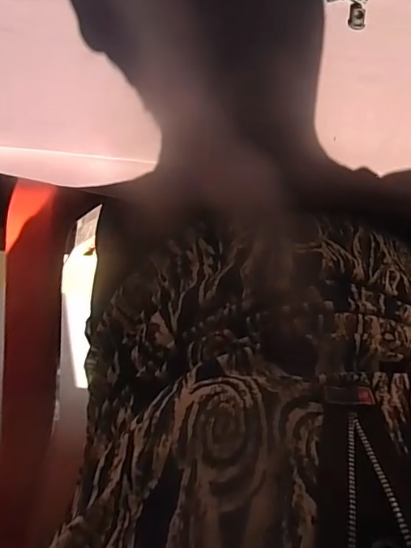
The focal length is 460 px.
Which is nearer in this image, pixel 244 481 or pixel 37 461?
pixel 244 481

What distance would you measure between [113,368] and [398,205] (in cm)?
26.6

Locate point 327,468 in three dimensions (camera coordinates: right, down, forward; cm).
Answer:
(5.5, 8.2, 21.6)

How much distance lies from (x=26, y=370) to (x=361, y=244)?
0.869 ft

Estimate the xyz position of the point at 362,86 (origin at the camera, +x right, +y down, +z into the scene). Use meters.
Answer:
(0.110, -0.132, 0.296)

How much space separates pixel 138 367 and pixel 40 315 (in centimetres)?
9.4

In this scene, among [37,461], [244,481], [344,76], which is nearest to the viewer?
[244,481]

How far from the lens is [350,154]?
1.016 feet

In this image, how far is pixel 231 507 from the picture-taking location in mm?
210

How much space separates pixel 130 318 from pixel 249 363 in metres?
0.128

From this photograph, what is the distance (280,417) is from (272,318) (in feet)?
0.223

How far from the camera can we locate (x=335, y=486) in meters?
0.210

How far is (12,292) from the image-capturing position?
0.365 m

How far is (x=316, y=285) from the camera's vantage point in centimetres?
30.9

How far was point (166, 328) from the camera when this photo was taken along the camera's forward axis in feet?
1.102

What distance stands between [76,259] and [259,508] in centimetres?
41.2

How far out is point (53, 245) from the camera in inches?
14.52

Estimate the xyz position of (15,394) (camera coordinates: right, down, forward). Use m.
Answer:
(-0.132, 0.080, 0.380)

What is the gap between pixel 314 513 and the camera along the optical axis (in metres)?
0.202

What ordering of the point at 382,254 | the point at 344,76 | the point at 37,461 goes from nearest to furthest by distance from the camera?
the point at 344,76
the point at 382,254
the point at 37,461

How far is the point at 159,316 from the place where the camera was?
347 millimetres

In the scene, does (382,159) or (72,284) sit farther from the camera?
(72,284)
